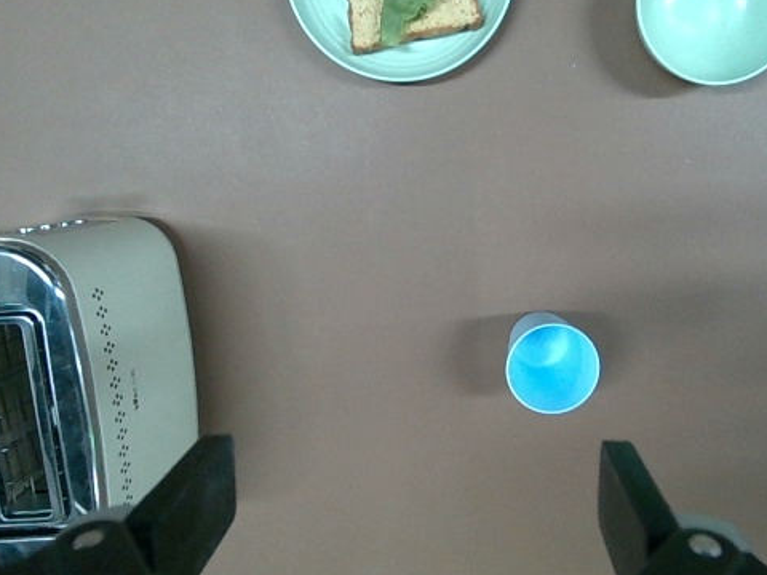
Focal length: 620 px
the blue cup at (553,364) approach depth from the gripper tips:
41.8 centimeters
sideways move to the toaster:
left by 25.2 centimeters
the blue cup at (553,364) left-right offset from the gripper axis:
right by 10.1 centimeters
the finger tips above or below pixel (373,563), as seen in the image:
above
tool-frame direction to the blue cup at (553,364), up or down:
down
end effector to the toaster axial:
24.5 centimeters
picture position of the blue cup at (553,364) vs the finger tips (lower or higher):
higher
